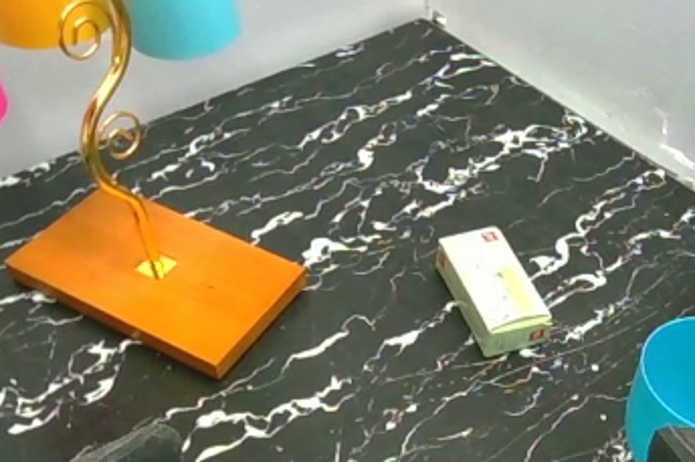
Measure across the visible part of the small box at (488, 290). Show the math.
True size ≈ 5.8 cm
Edge pixels: (462, 305), (524, 272)
Size in pixels = √((524 − 462)² + (305 − 272)²) = 70 px
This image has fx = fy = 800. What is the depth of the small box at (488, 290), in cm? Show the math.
Depth = focal length × true size / size in pixels = 800 × 5.8 / 70 = 66.3 cm
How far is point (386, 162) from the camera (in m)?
0.787
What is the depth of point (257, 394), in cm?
59.7
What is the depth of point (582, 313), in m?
0.676
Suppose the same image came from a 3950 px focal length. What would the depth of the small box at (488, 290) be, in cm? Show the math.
Depth = focal length × true size / size in pixels = 3950 × 5.8 / 70 = 327.3 cm
